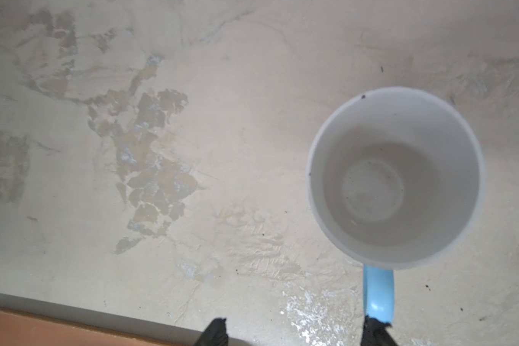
1. For the light-blue mug to reach the blue handle, which vertical direction in the image does it need to move?
(A) up (B) down
B
2. Which horizontal side of the blue handle does the robot's hand occupy in the photo?
(A) left (B) right
A
3. Horizontally, is the gripper to the left or right of the light-blue mug in the frame?
(A) left (B) right
A
4. The light-blue mug is the target. Does the blue handle need to go farther from the camera or closer to it to reach it? Choose one.
(A) closer (B) farther
B
